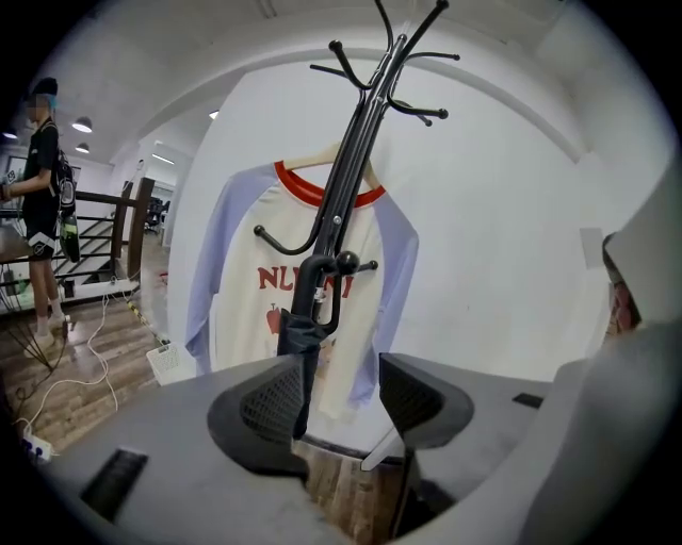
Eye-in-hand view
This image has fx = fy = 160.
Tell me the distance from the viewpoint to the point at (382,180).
About 520mm
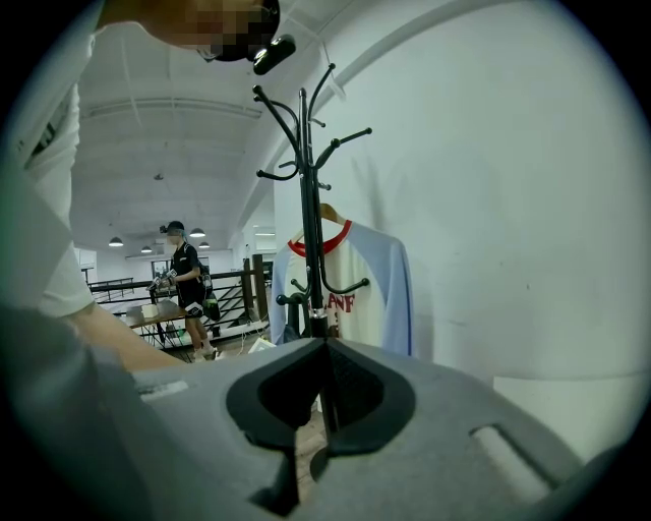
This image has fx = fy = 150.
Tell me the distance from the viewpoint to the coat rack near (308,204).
About 397mm
